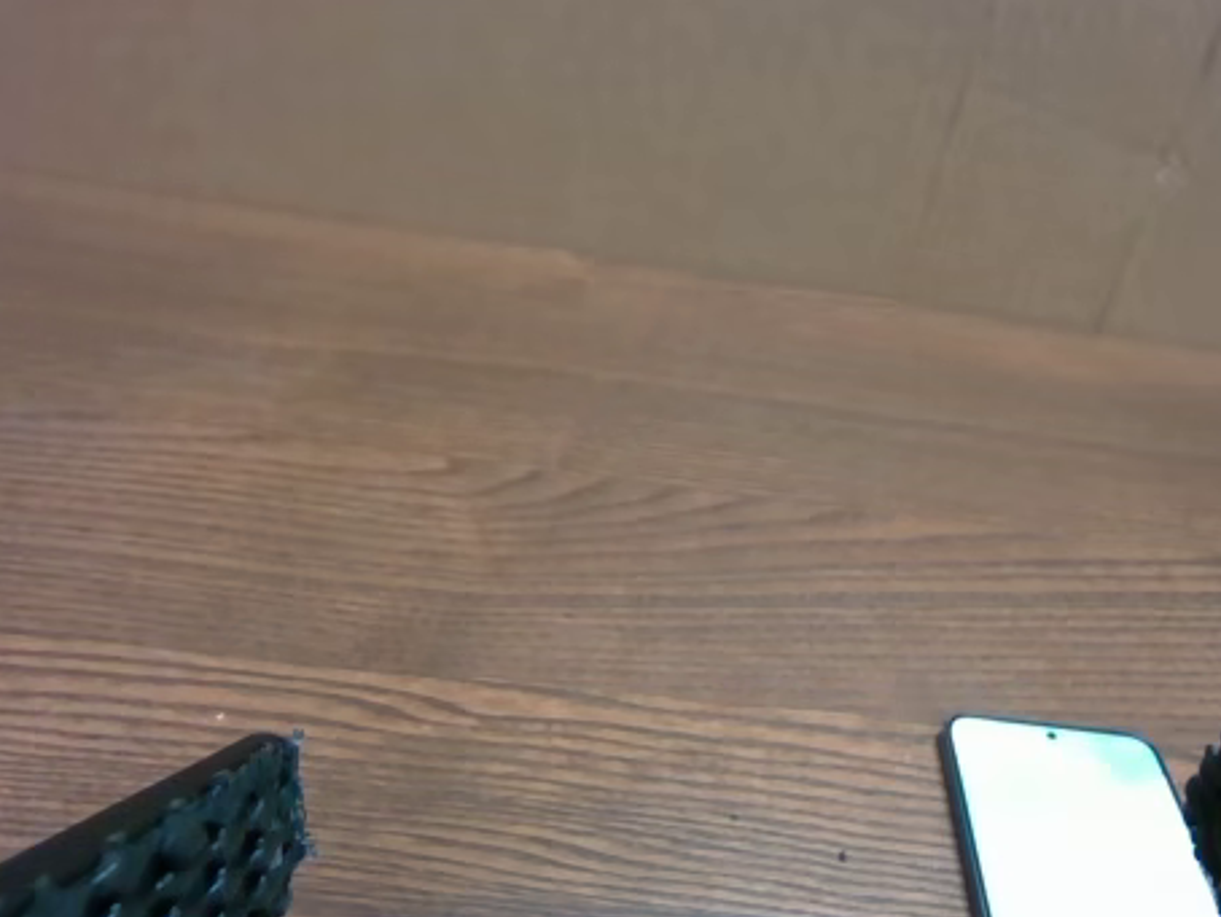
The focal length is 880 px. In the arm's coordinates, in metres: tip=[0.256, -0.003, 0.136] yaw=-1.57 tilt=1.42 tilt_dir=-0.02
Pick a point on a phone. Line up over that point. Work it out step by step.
Phone: pixel (1085, 878)
Spot straight below the gripper: below the picture
Gap right in the picture ≈ 0.132 m
Gap up in the picture ≈ 0.084 m
Picture right, in the arm's axes = (cos(yaw), sin(yaw)) = (cos(-1.57), sin(-1.57)) = (0.001, -1.000)
Picture up, in the arm's axes = (-sin(yaw), cos(yaw)) = (1.000, 0.001)
Move = gap right × picture right + gap up × picture up = 0.132 × (0.001, -1.000) + 0.084 × (1.000, 0.001) = (0.084, -0.132) m
New position = tip + move = (0.256, -0.003) + (0.084, -0.132) = (0.340, -0.135) m
Distance to move = √(0.084² + (-0.132)²) = 0.156 m
Lined up before moving (within 0.02 m)? 0.156 ≥ 0.02, so no
